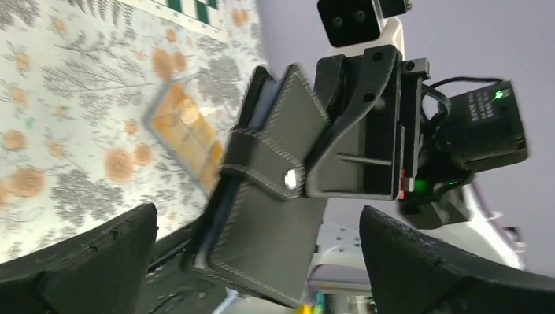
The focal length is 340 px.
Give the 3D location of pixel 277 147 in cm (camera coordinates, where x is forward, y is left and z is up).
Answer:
(15.2, 0.0, 0.4)

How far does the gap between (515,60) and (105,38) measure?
0.71 metres

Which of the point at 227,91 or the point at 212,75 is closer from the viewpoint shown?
the point at 212,75

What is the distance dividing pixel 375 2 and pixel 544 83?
59.8 centimetres

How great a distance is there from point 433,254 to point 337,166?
0.10m

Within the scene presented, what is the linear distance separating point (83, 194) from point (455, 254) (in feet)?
1.18

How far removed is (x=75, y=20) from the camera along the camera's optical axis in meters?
0.36

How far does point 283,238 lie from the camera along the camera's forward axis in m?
0.16

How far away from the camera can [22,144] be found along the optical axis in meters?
0.30

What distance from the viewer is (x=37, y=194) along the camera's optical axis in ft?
1.00

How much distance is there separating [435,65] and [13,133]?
2.376 feet

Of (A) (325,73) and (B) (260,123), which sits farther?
(A) (325,73)

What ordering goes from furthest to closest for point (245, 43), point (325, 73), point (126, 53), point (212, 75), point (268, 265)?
1. point (245, 43)
2. point (212, 75)
3. point (126, 53)
4. point (325, 73)
5. point (268, 265)

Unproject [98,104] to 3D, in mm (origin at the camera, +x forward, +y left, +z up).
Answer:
(378, 206, 61)

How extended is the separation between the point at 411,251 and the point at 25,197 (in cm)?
33.4

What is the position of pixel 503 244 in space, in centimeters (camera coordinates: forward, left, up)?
(41.3, -27.0, -10.5)

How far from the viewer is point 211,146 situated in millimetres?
572

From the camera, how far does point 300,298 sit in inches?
6.59

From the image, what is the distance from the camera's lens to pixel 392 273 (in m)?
0.11

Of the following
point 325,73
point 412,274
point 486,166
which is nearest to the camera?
point 412,274

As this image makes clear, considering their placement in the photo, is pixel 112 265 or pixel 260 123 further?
pixel 260 123

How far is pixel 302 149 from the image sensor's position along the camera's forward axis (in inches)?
6.80

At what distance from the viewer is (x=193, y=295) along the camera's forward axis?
479 millimetres
